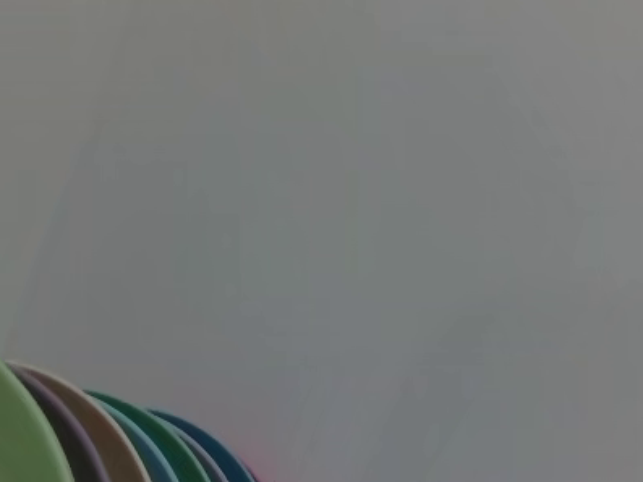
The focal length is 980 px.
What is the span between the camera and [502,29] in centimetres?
58.6

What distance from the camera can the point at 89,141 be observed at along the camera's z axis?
2.084 ft

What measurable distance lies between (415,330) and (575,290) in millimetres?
93

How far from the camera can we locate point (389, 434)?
0.543 metres

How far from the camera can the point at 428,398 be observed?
544 mm

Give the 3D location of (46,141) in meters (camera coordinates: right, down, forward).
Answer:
(-0.173, -0.063, 0.636)

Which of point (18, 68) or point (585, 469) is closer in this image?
point (585, 469)

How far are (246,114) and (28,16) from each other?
0.158 m

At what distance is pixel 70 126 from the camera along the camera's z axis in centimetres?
63.8

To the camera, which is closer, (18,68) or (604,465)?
(604,465)

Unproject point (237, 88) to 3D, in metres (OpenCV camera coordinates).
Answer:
(-0.053, -0.096, 0.622)

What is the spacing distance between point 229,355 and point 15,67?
23.6 centimetres

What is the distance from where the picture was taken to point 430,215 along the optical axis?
1.872ft

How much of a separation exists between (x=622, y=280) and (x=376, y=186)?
6.01 inches

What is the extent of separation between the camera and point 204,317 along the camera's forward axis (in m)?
0.588

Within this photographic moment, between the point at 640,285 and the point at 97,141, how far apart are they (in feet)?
1.129

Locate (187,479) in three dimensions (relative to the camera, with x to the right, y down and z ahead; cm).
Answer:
(-5.7, 10.3, 42.7)

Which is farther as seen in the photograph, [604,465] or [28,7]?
[28,7]

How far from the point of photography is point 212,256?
23.54 inches

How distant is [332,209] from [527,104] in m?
0.131

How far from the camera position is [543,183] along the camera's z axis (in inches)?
21.94
